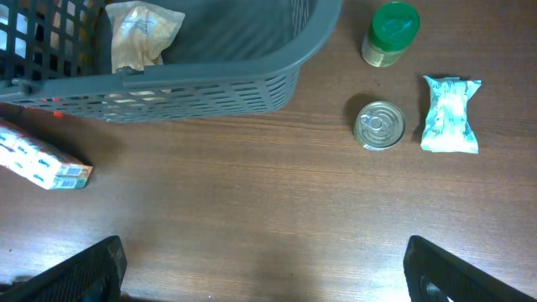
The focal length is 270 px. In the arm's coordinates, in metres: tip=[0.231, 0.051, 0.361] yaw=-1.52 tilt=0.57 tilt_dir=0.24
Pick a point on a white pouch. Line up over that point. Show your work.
White pouch: pixel (450, 114)
Spot straight below the gripper: (293, 199)
Error right in the picture ≈ 0.244 m
Error up in the picture ≈ 0.133 m
Picture right, in the arm's axes = (cos(yaw), sin(yaw)) = (cos(-1.52), sin(-1.52)) = (0.051, -0.999)
Picture up, in the arm's axes = (-sin(yaw), cos(yaw)) = (0.999, 0.051)
Move = error right · picture right + error up · picture up = 0.244 · (0.051, -0.999) + 0.133 · (0.999, 0.051) = (0.145, -0.237) m
New position = tip + move = (0.231, 0.051) + (0.145, -0.237) = (0.376, -0.186) m
Distance to move = √(0.145² + (-0.237)²) = 0.278 m
Lined up before moving (within 0.02 m)? 0.278 ≥ 0.02, so no
